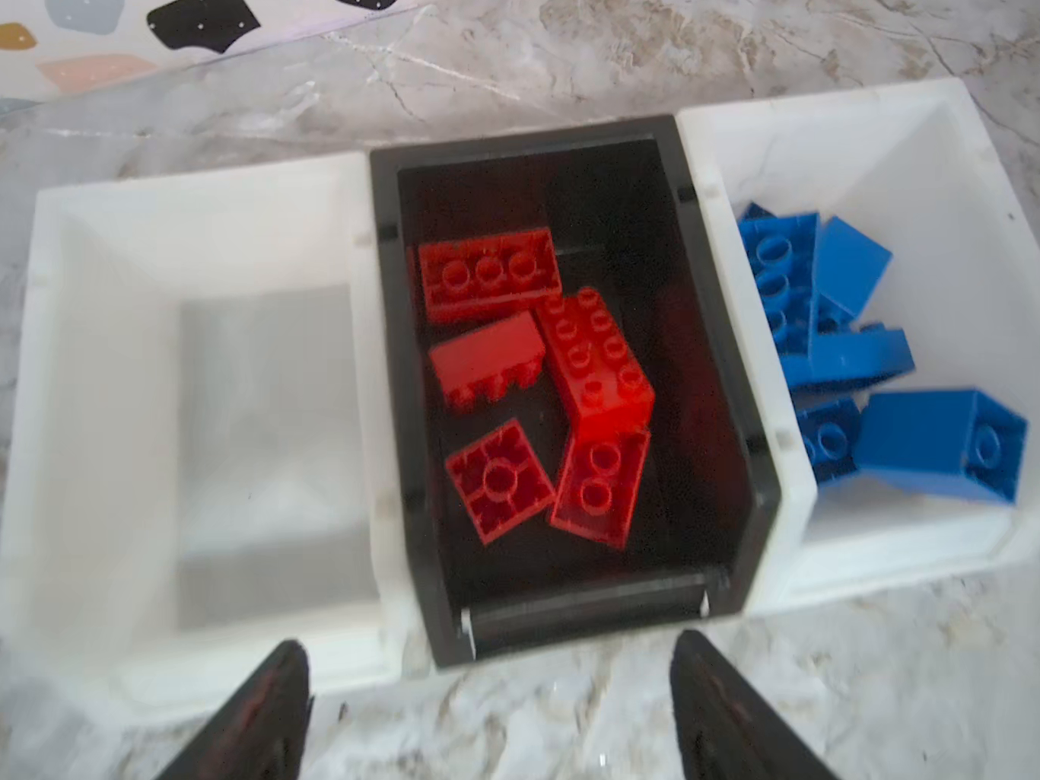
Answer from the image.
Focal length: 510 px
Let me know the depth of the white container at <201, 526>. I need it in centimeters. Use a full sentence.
In camera coordinates, the white container at <201, 526> has a depth of 23.1 centimeters.
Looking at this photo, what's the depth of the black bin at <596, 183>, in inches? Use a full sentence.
The black bin at <596, 183> has a depth from the camera of 8.7 inches.
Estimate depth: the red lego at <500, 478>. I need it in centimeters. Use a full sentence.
The red lego at <500, 478> lies at roughly 20.0 centimeters from the camera.
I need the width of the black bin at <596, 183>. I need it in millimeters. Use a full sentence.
A grasp on the black bin at <596, 183> requires a jaw opening of about 118 millimeters.
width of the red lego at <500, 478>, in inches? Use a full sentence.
The breadth of the red lego at <500, 478> is about 1.3 inches.
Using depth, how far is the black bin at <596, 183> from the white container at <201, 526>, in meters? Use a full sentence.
The direct distance between the black bin at <596, 183> and the white container at <201, 526> works out to 0.226 meters.
